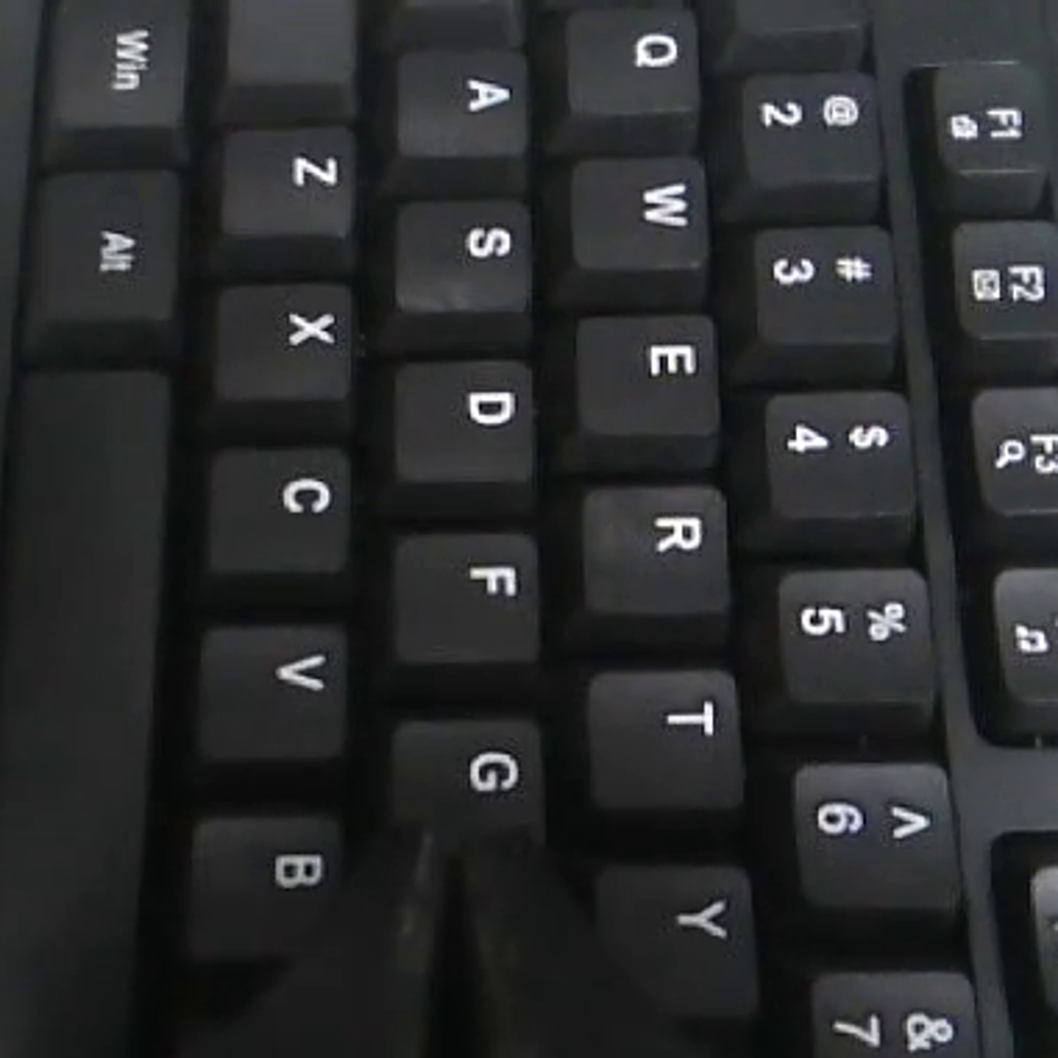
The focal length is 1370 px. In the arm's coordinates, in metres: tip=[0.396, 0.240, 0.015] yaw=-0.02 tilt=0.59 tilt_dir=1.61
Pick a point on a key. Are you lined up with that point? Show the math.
Key: at (104, 293)
Going straight down, the gripper lands at: (451, 993)
Error right in the picture ≈ -0.038 m
Error up in the picture ≈ 0.072 m
Picture right, in the arm's axes = (cos(yaw), sin(yaw)) = (cos(-0.02), sin(-0.02)) = (1.000, -0.020)
Picture up, in the arm's axes = (-sin(yaw), cos(yaw)) = (0.020, 1.000)
Move = error right × picture right + error up × picture up = -0.038 × (1.000, -0.020) + 0.072 × (0.020, 1.000) = (-0.037, 0.073) m
Target = tip + move = (0.396, 0.240) + (-0.037, 0.073) = (0.359, 0.313) m
Distance to move = √((-0.037)² + 0.073²) = 0.082 m
Lined up (within 0.02 m)? 0.082 ≥ 0.02, so no
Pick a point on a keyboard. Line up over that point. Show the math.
Keyboard: at (622, 432)
Going straight down, the gripper lands at: (451, 993)
Error right in the picture ≈ 0.017 m
Error up in the picture ≈ 0.055 m
Picture right, in the arm's axes = (cos(yaw), sin(yaw)) = (cos(-0.02), sin(-0.02)) = (1.000, -0.020)
Picture up, in the arm's axes = (-sin(yaw), cos(yaw)) = (0.020, 1.000)
Move = error right × picture right + error up × picture up = 0.017 × (1.000, -0.020) + 0.055 × (0.020, 1.000) = (0.018, 0.055) m
Target = tip + move = (0.396, 0.240) + (0.018, 0.055) = (0.414, 0.295) m
Distance to move = √(0.018² + 0.055²) = 0.058 m
Lined up already (within 0.02 m)? 0.058 ≥ 0.02, so no
